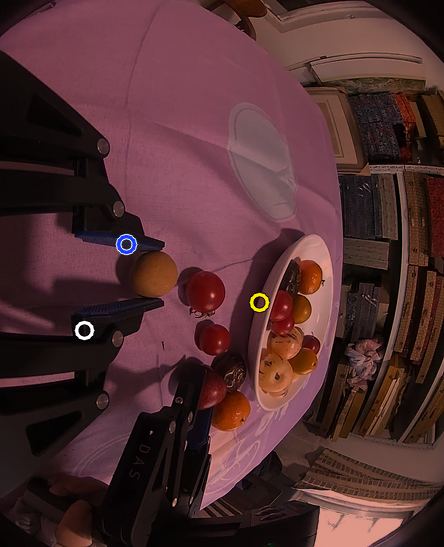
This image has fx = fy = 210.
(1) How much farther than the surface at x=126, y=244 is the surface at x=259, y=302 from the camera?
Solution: 0.110 m.
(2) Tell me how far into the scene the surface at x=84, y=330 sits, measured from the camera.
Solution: 0.062 m.
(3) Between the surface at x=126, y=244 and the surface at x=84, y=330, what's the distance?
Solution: 0.047 m.
